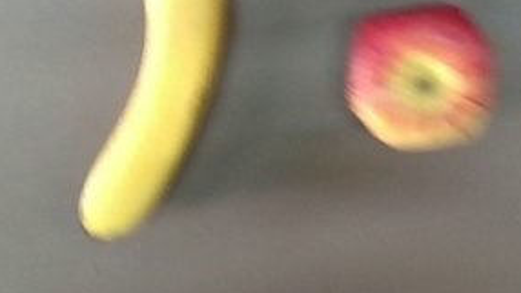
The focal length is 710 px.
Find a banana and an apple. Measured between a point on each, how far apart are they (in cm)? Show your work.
Banana: pixel (157, 55), depth ≈ 33.6 cm
Apple: pixel (421, 75), depth ≈ 30.7 cm
Difference across the image ≈ 12.2 cm
Depth difference = 33.6 - 30.7 = 2.9 cm
Straight-line distance = √(difference across the image² + depth difference²) = √(12.2² + 2.9²) = 12.5 cm
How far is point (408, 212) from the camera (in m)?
0.384
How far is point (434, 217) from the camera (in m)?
0.384
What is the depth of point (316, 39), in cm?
36.4
